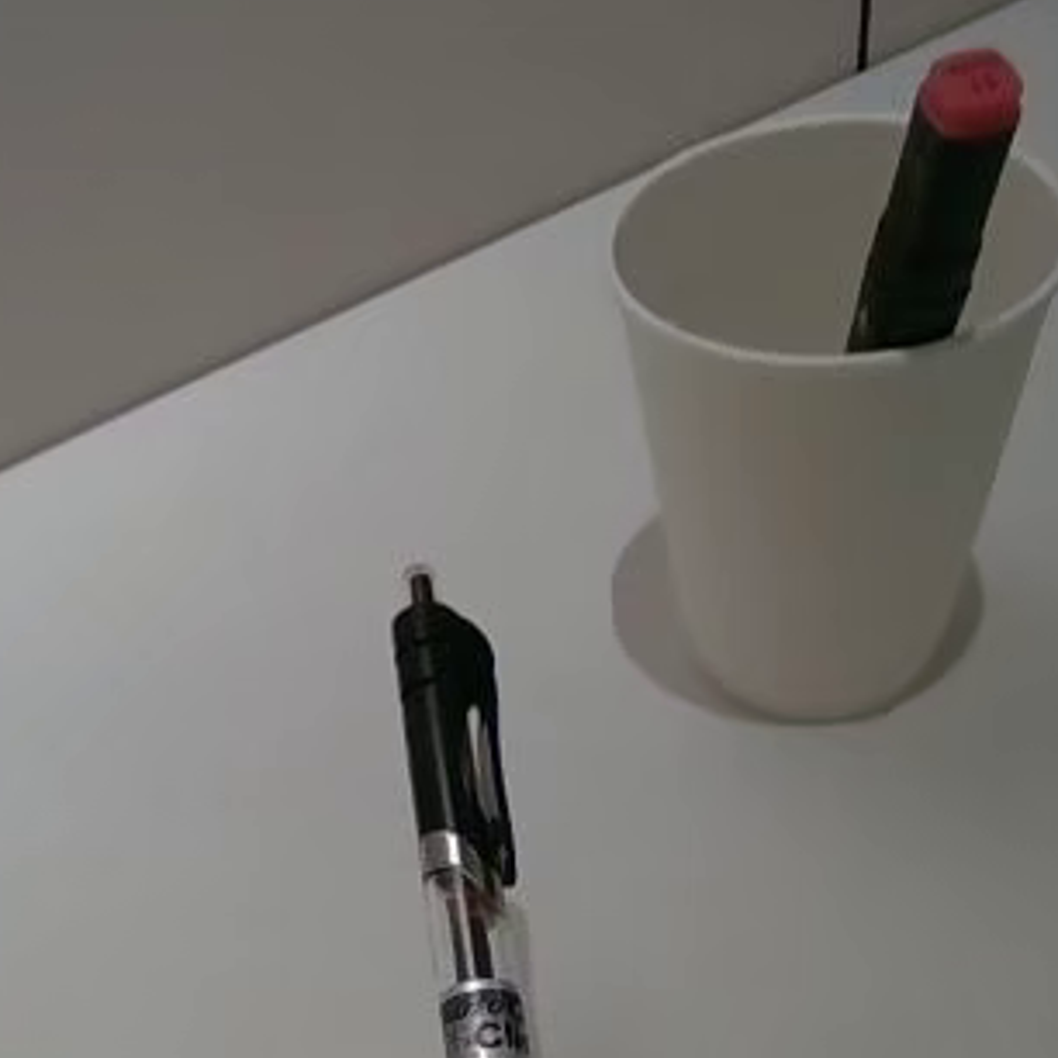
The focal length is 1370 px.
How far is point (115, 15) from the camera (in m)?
0.38
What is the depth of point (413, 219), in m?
0.47
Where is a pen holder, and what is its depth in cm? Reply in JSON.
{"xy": [828, 471], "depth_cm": 25.3}
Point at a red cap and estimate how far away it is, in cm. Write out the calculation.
Pixel: (973, 91)
Edges: (917, 95), (1021, 95)
Apparent span = 1021 − 917 = 104 px
True span ≈ 1.4 cm
Depth = focal length × true span / apparent span = 1370 × 1.4 / 104 = 18.4 cm
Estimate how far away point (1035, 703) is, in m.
0.32
